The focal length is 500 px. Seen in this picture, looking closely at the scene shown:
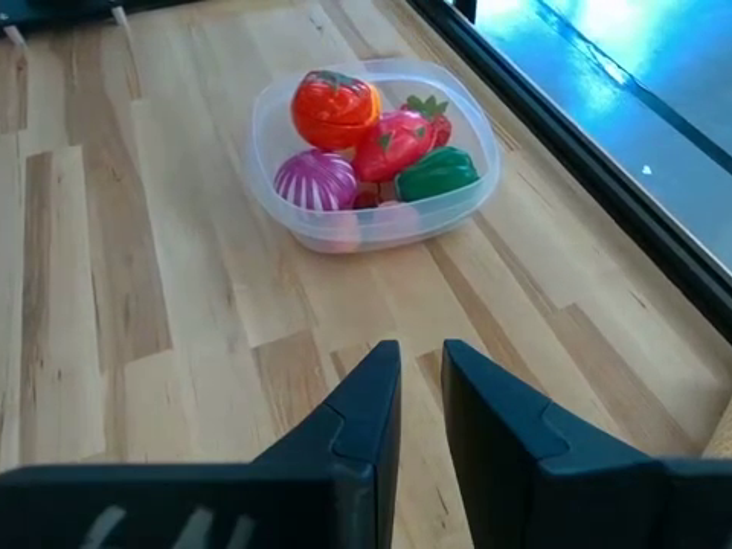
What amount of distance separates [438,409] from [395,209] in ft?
0.400

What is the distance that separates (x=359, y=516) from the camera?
48 millimetres

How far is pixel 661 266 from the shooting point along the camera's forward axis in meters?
0.330

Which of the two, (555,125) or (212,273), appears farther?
(555,125)

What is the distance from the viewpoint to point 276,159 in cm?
40.4

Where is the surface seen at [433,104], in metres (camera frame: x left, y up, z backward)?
(-0.053, 0.131, -0.382)

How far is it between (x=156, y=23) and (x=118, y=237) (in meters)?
0.314

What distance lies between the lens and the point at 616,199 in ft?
1.168

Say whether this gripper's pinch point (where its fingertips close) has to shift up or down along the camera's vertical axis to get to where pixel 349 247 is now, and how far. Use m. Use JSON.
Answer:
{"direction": "up", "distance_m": 0.037}

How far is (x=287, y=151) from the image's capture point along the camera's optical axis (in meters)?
0.413

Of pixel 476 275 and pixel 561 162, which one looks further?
pixel 561 162

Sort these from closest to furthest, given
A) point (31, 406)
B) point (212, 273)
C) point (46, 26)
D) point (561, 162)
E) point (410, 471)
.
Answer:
point (410, 471) < point (31, 406) < point (212, 273) < point (561, 162) < point (46, 26)

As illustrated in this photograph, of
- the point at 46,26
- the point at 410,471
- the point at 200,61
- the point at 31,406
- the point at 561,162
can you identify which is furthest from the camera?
the point at 46,26

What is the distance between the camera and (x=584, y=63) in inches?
83.66

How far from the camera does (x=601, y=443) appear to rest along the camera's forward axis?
6.2 centimetres

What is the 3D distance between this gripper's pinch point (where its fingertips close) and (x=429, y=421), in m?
0.180

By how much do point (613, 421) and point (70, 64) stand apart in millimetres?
571

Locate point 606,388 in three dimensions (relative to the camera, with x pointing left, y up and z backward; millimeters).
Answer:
(-140, -66, -283)

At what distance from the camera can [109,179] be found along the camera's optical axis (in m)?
0.401

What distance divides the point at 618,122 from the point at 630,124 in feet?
0.148

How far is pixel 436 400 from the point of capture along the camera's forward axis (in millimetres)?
283

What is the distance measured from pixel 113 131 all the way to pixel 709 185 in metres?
1.871

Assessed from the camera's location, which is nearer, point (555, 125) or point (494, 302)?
point (494, 302)

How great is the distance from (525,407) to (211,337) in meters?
0.268

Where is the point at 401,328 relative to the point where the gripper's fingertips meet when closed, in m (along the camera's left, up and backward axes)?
(-0.009, -0.015, -0.204)

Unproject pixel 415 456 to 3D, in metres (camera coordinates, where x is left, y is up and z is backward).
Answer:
(-0.027, -0.098, -0.265)

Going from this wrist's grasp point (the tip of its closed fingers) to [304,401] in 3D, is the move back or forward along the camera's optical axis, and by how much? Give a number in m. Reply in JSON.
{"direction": "forward", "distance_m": 0.177}
